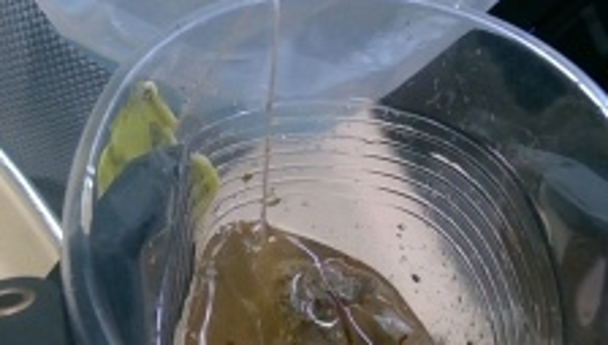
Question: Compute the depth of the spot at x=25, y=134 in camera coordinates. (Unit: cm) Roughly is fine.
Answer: About 25 cm.

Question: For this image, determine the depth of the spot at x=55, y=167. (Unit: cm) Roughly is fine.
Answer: About 27 cm.

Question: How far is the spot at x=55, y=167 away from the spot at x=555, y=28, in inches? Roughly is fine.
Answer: About 61 in.

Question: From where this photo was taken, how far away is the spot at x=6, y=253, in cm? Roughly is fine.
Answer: About 16 cm.

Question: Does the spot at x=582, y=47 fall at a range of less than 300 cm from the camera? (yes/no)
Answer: Yes.

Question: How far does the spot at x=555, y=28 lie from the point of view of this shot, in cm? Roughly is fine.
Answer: About 155 cm.

